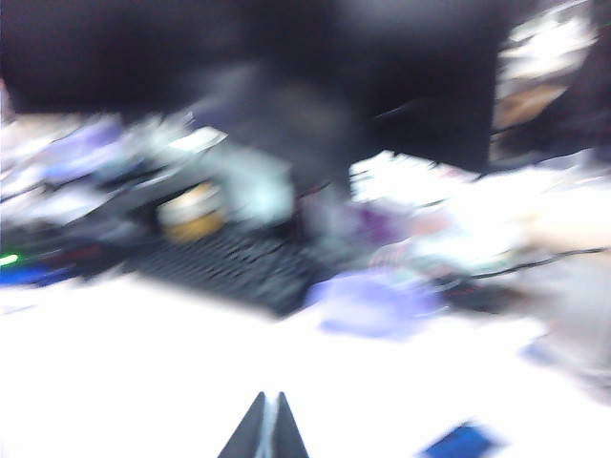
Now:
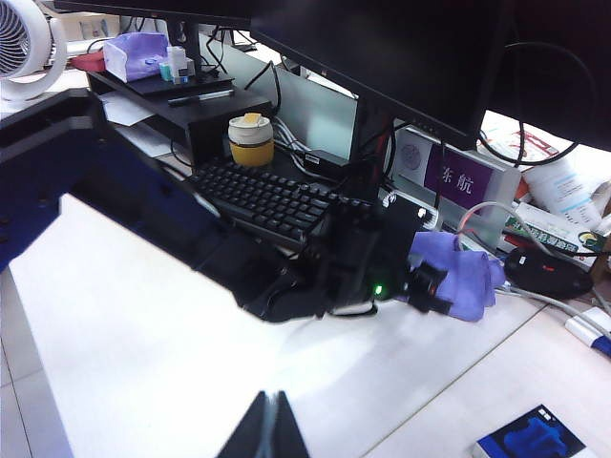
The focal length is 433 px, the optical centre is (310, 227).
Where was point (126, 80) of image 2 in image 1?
[79, 173]
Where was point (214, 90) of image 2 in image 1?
[162, 170]
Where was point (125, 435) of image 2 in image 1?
out of view
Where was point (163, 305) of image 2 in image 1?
[123, 378]
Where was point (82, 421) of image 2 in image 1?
out of view
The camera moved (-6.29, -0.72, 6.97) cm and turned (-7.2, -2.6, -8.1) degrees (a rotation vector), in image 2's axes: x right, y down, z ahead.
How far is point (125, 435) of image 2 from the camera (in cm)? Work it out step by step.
In image 1: out of view, so can't triangulate
Depth by eye ~ 44.6 cm
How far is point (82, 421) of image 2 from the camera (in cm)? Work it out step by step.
In image 1: out of view, so can't triangulate
Depth by eye ~ 45.7 cm
